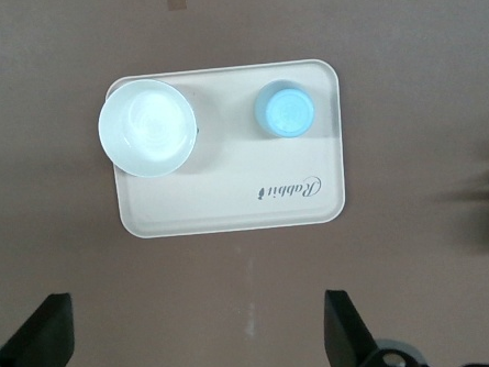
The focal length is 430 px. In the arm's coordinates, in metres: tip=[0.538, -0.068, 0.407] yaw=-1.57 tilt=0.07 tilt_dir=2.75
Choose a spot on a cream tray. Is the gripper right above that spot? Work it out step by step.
Cream tray: at (202, 206)
Going straight down, the gripper lands at: (228, 138)
Gap right in the picture ≈ -0.036 m
Gap up in the picture ≈ -0.093 m
Picture right, in the arm's axes = (cos(yaw), sin(yaw)) = (cos(-1.57), sin(-1.57)) = (0.001, -1.000)
Picture up, in the arm's axes = (-sin(yaw), cos(yaw)) = (1.000, 0.001)
Move = gap right × picture right + gap up × picture up = -0.036 × (0.001, -1.000) + (-0.093) × (1.000, 0.001) = (-0.093, 0.036) m
Goal = tip + move = (0.538, -0.068) + (-0.093, 0.036) = (0.445, -0.032) m
Length of the move = √((-0.093)² + 0.036²) = 0.100 m
Lined up (within 0.02 m)? 0.100 ≥ 0.02, so no
